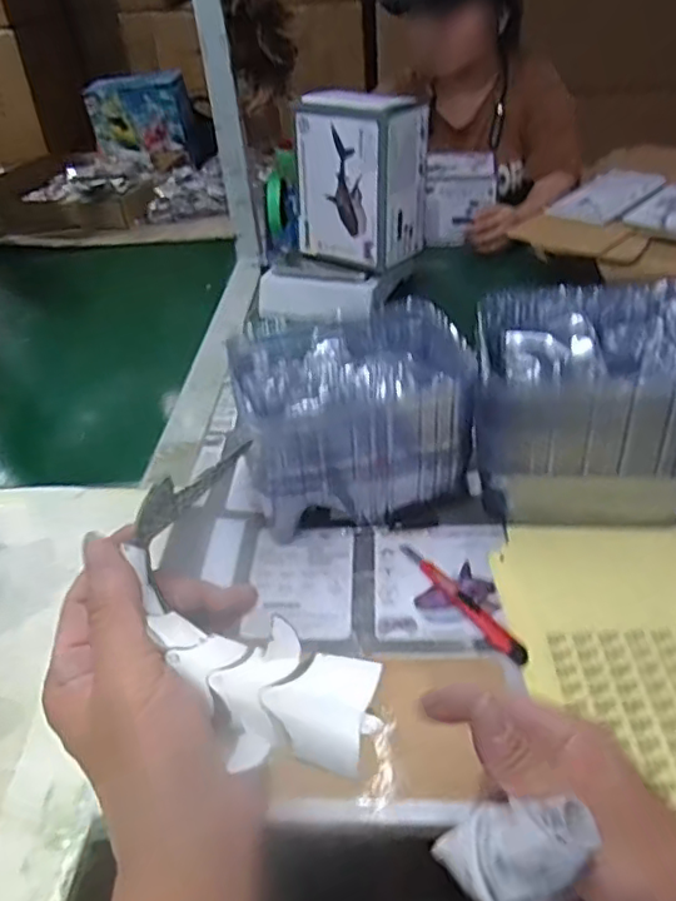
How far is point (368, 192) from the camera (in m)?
0.906
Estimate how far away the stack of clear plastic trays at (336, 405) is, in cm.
67.9
